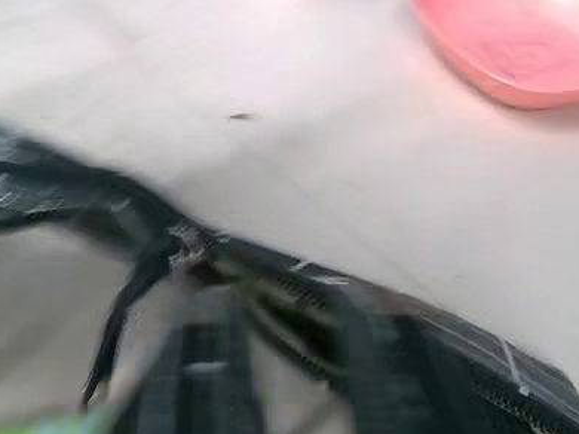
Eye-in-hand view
Q: Compute the depth of the point at (472, 284) in camera coordinates. Report lengths in millimetres.
A: 278
Q: Estimate the camera's range to the point at (409, 403). Report lengths in millimetres.
A: 70
Q: How far is the point at (174, 358) from me, looking through this camera? Report lengths in millimetres.
A: 74
Q: Could you estimate how far the point at (300, 155) is from the camera? Report lengths in millimetres.
A: 334
Q: Report the depth value at the point at (446, 399). Report lengths in millimetres.
A: 72
Q: What's the 3D distance the point at (446, 399) to the point at (300, 155)? Report lengths in millimetres.
A: 268
Q: For this image, determine the depth of the point at (224, 309). Report lengths in millimetres.
A: 85
Q: Where along the depth axis is the point at (208, 394), counting from the camera? Report lengths in millimetres.
A: 68
